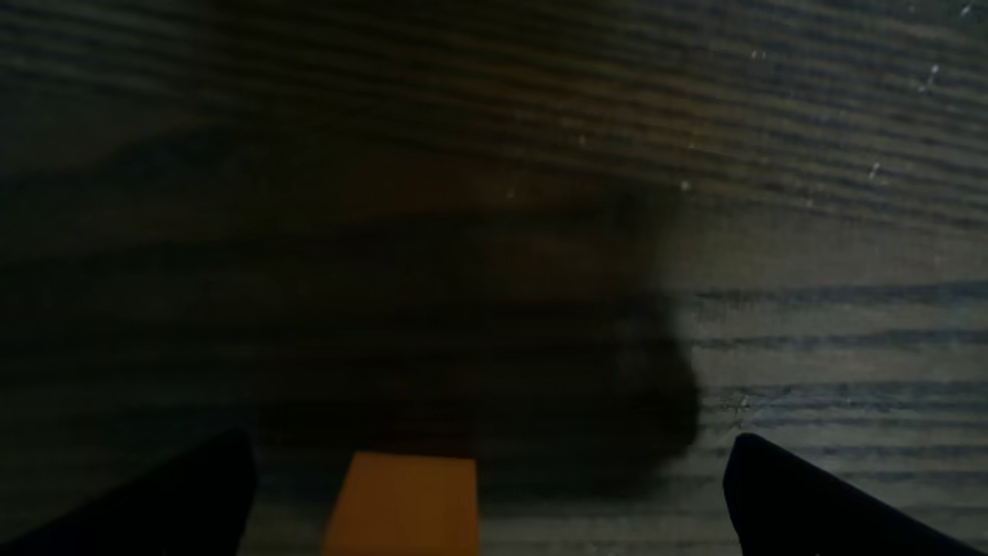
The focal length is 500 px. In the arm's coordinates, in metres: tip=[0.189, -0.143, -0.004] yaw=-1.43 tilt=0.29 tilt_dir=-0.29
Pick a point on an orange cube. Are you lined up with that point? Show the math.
Orange cube: pixel (400, 502)
Going straight down, the gripper lands at: (481, 440)
Offset right in the picture: about -0.016 m
Offset up in the picture: about -0.006 m
Picture right, in the arm's axes = (cos(yaw), sin(yaw)) = (cos(-1.43), sin(-1.43)) = (0.140, -0.990)
Picture up, in the arm's axes = (-sin(yaw), cos(yaw)) = (0.990, 0.140)
Move = offset right * picture right + offset up * picture up = -0.016 * (0.140, -0.990) + (-0.006) * (0.990, 0.140) = (-0.008, 0.015) m
New position = tip + move = (0.189, -0.143) + (-0.008, 0.015) = (0.181, -0.128) m
Distance to move = sqrt((-0.008)^2 + 0.015^2) = 0.017 m
Lined up (within 0.02 m)? 0.017 < 0.02, so yes
